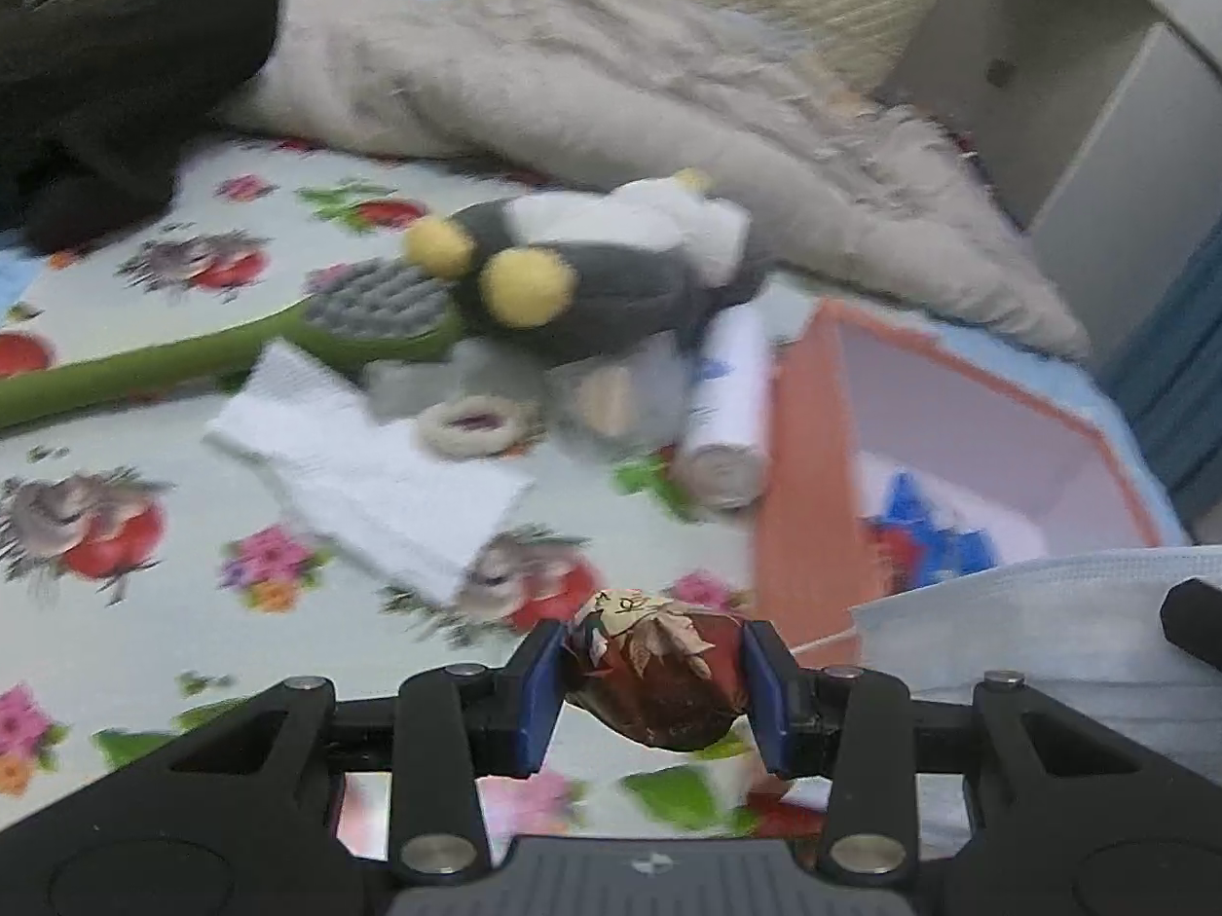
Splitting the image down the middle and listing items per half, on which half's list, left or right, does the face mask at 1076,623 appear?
Right.
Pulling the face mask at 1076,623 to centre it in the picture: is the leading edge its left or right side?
Left.
